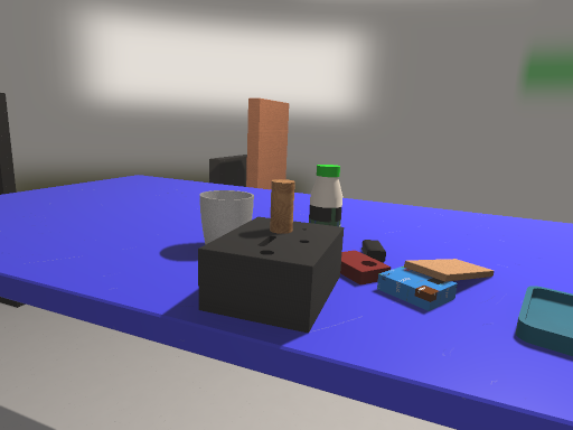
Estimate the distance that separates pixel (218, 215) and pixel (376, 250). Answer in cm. 21.3 cm.
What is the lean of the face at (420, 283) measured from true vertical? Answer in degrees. 88°.
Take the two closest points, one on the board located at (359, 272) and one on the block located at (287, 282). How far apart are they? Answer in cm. 0.6 cm.
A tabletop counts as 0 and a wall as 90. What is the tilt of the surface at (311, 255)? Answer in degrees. 1°.
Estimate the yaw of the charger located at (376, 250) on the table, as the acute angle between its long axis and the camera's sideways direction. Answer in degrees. 88°.
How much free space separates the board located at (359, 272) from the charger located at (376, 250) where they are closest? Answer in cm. 1.5 cm.
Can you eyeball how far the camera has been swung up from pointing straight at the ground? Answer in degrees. 77°.
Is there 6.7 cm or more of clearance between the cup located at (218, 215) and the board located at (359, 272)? Yes.
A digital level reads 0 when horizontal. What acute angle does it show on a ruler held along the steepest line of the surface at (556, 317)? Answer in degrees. 0°.
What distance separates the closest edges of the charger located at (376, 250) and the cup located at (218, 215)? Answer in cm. 16.1 cm.
